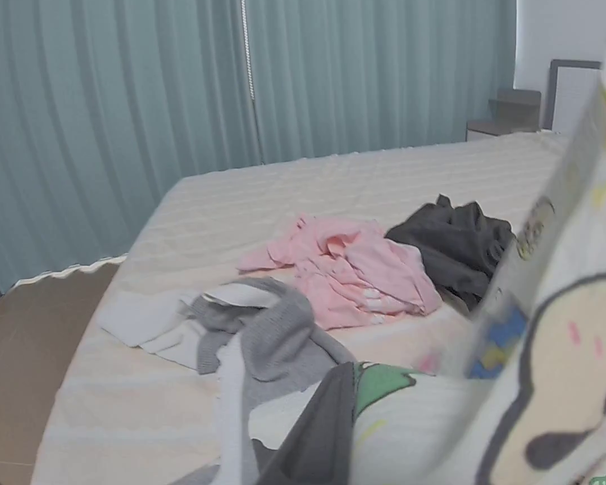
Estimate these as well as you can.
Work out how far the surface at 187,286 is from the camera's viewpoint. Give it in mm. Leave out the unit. 475
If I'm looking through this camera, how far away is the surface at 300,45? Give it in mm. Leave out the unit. 1145
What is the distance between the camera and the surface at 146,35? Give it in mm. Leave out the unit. 987
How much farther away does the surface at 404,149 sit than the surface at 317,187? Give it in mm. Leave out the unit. 322
